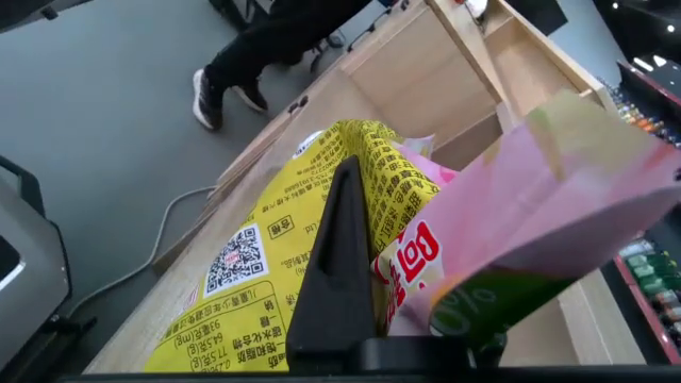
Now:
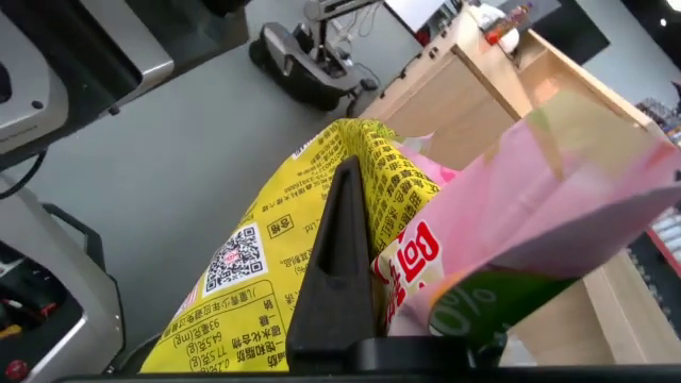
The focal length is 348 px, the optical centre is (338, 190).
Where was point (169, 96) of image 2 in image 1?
[115, 32]
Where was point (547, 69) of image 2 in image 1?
[511, 37]
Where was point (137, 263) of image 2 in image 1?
[83, 211]
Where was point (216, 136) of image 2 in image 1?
[170, 82]
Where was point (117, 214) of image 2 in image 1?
[57, 158]
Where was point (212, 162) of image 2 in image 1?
[165, 109]
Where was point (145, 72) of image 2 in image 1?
out of view
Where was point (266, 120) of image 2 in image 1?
hidden
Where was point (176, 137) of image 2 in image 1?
[124, 79]
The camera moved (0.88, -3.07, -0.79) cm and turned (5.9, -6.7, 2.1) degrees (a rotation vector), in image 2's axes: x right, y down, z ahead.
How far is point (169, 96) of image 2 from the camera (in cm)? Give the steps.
Same point in image 1: (115, 32)
Lens distortion: small
With the camera's turn undone = (115, 32) rotated by (-5.9, 6.7, -2.1) degrees = (171, 88)
Disparity in y = 88 - 96 = -8 px, too small to triangulate
Depth by eye ~ 143.6 cm
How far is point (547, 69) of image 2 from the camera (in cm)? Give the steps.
Same point in image 1: (511, 37)
Lens distortion: small
With the camera's turn undone = (511, 37) rotated by (-5.9, 6.7, -2.1) degrees = (551, 63)
Disparity in y = 63 - 69 = -6 px, too small to triangulate
Depth by eye ~ 158.7 cm
